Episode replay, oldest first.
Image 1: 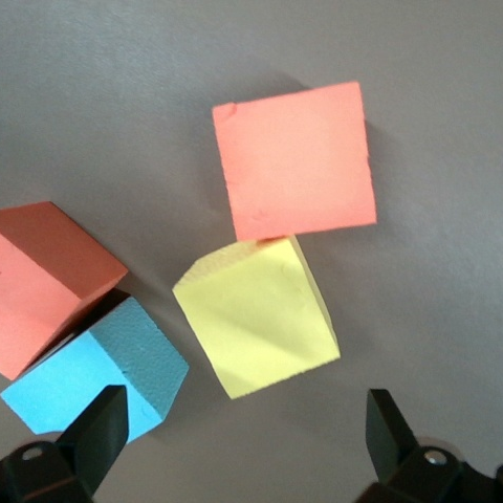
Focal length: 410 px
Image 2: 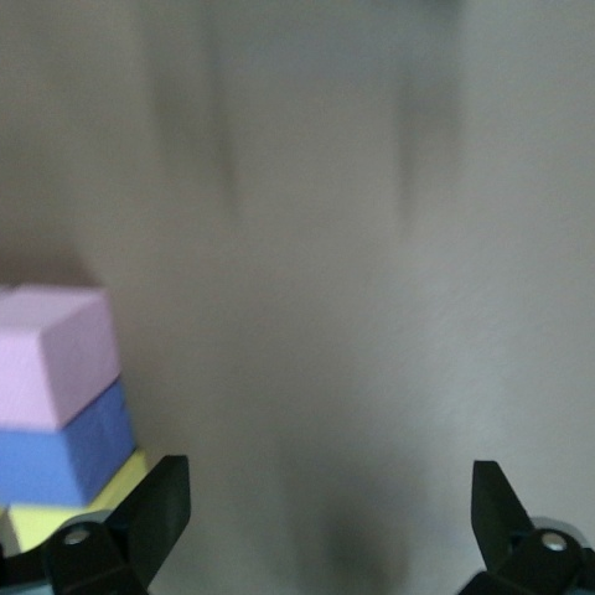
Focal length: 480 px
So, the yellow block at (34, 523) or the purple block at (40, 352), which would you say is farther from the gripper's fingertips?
yellow block
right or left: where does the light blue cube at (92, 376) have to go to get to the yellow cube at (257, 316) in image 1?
right
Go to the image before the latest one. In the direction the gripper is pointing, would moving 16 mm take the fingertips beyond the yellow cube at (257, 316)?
No.
